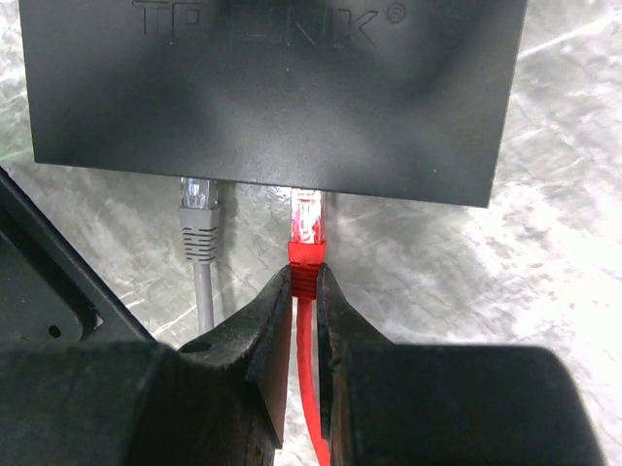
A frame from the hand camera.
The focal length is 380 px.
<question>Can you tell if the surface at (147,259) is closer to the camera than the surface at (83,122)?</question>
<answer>Nope</answer>
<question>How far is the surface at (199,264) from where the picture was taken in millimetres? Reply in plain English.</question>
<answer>Roughly 153 millimeters from the viewpoint.</answer>
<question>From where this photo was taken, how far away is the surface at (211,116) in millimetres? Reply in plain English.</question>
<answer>About 122 millimeters.</answer>
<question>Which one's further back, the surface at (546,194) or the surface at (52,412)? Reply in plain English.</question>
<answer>The more distant is the surface at (546,194).</answer>
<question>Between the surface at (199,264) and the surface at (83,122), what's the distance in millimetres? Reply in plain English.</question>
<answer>~65 millimeters</answer>
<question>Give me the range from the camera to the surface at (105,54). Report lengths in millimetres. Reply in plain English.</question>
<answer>Approximately 124 millimeters.</answer>
